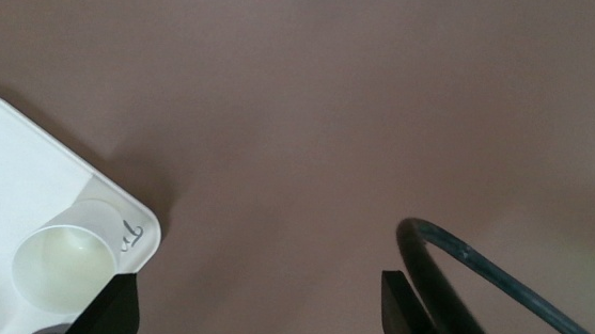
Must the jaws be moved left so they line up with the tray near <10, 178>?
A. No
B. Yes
B. Yes
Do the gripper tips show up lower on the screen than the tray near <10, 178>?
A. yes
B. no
A. yes
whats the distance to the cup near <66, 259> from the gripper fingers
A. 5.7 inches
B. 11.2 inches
B. 11.2 inches
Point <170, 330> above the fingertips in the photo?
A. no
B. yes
A. no
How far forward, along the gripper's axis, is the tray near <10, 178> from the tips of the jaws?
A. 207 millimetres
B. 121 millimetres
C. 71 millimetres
A. 207 millimetres
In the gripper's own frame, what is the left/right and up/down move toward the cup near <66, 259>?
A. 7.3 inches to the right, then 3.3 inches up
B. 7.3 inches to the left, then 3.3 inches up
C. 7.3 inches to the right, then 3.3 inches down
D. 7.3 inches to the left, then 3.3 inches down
D. 7.3 inches to the left, then 3.3 inches down
